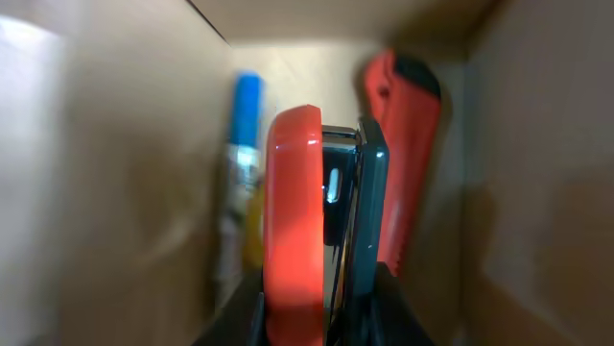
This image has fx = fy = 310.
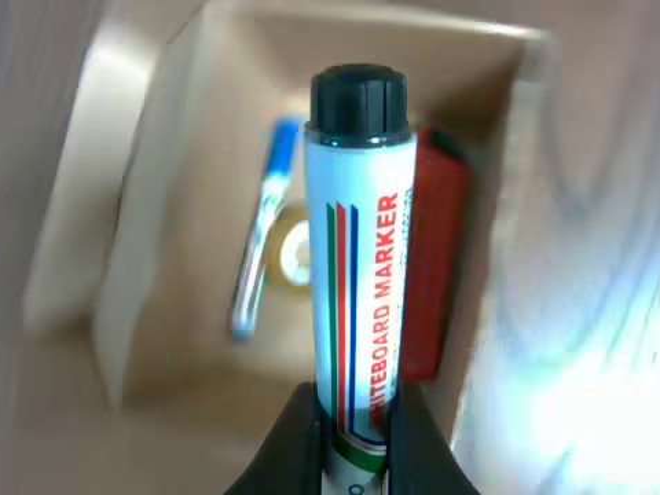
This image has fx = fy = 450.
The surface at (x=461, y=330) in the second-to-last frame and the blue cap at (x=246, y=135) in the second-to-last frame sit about 149 millimeters from each other.
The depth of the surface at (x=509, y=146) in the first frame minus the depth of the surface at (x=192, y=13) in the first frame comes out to -22 millimeters.
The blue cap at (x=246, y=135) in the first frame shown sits 162 millimeters from the camera.
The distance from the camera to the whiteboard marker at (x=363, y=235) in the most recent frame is 63 millimeters.
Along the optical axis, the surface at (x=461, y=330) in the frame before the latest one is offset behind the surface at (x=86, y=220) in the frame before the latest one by 56 millimeters.
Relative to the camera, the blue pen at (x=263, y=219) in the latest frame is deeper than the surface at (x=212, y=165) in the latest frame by 48 millimeters.
